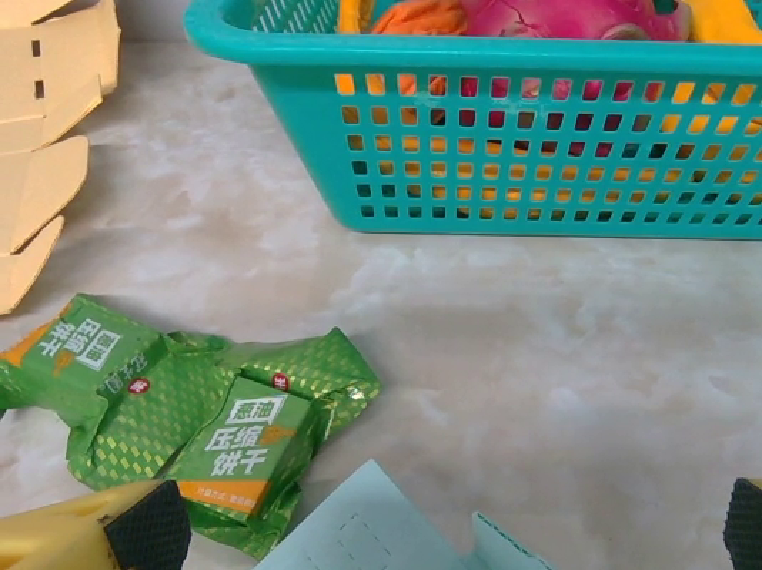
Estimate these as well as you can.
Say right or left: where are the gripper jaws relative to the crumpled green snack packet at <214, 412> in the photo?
Right
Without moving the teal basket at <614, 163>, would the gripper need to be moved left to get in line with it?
No
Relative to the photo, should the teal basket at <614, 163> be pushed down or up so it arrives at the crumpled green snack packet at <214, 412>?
Down
